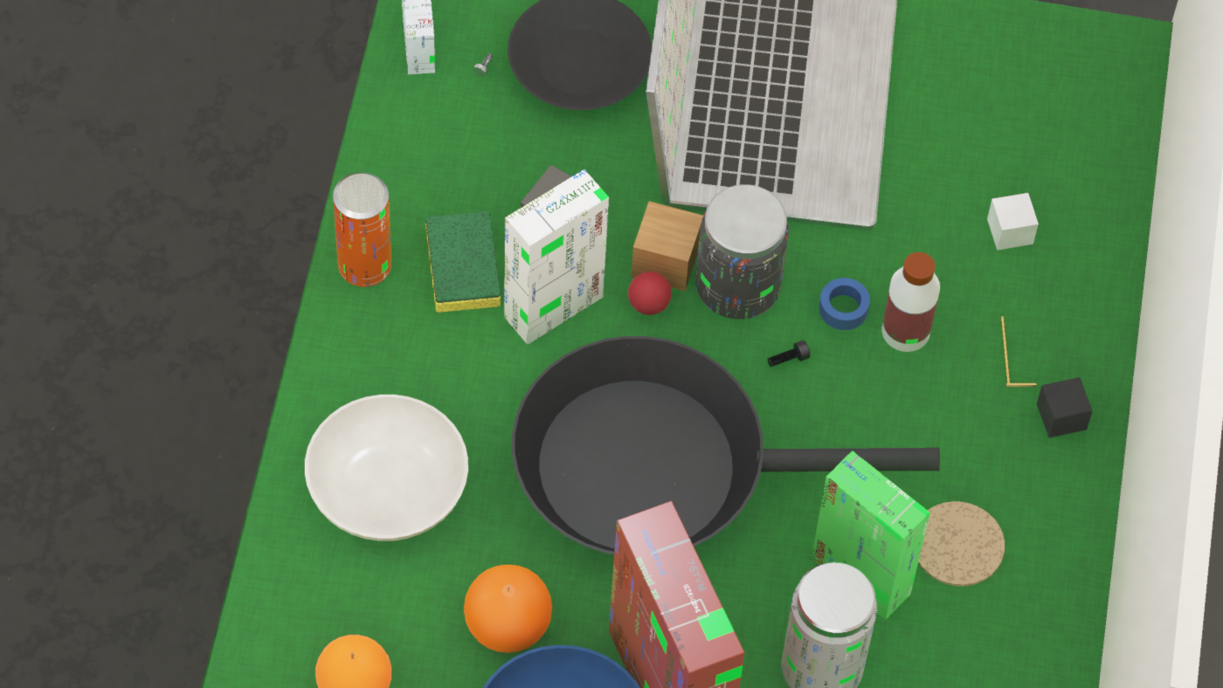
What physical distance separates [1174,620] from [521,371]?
87.4cm

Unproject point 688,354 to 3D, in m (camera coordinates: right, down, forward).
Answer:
(0.075, 0.010, 3.347)

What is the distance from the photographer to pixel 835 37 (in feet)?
11.739

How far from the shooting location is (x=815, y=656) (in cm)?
312.3

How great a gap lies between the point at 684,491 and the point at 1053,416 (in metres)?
0.363

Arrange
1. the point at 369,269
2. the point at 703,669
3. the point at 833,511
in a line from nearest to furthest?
1. the point at 703,669
2. the point at 833,511
3. the point at 369,269

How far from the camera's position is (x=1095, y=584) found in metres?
3.281

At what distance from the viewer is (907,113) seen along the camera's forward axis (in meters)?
3.547

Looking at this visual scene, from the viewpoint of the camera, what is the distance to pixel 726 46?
11.704ft

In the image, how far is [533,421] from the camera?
3.322 metres

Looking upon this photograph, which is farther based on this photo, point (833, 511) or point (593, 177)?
point (593, 177)

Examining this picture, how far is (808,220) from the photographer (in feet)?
11.380

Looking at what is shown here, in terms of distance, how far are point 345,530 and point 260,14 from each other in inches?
57.21

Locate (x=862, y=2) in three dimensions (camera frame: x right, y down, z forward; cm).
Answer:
(26.1, -35.6, 360.2)

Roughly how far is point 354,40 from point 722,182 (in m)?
1.164

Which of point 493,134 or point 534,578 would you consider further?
point 493,134

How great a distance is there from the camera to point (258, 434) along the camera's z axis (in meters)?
4.230
